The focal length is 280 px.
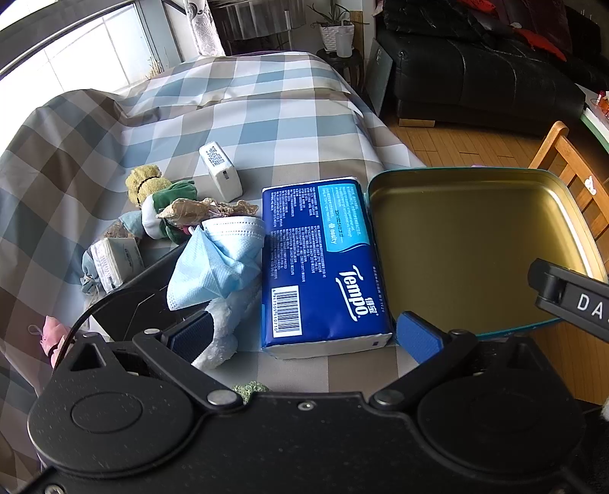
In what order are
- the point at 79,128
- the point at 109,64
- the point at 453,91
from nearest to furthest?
the point at 79,128
the point at 453,91
the point at 109,64

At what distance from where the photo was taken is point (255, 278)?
0.704 ft

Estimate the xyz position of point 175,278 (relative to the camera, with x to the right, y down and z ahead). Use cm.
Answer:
(-9.9, 2.4, 19.4)

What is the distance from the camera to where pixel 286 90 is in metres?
0.481

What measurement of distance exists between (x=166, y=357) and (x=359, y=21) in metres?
1.279

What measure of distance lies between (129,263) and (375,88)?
41.37 inches

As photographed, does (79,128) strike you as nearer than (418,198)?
No

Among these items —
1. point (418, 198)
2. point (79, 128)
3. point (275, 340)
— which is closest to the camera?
point (275, 340)

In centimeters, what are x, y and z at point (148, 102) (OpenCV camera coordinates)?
(-36.3, -32.9, 50.8)

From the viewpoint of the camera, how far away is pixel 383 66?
0.850 m

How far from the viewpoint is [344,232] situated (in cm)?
22.7

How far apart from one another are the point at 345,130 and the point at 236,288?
0.309 metres

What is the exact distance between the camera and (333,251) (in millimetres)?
219

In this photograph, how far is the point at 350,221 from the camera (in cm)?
23.3

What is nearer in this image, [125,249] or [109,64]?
[125,249]

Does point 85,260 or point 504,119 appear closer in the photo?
point 85,260

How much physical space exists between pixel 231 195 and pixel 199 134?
7.69 inches

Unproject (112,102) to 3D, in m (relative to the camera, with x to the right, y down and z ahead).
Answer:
(-0.423, -0.311, 0.443)

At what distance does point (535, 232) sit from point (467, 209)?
10.0cm

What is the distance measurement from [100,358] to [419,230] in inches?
11.64

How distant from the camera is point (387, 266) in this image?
27.2cm

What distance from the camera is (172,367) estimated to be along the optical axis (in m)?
0.068

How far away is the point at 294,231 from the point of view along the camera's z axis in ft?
0.764
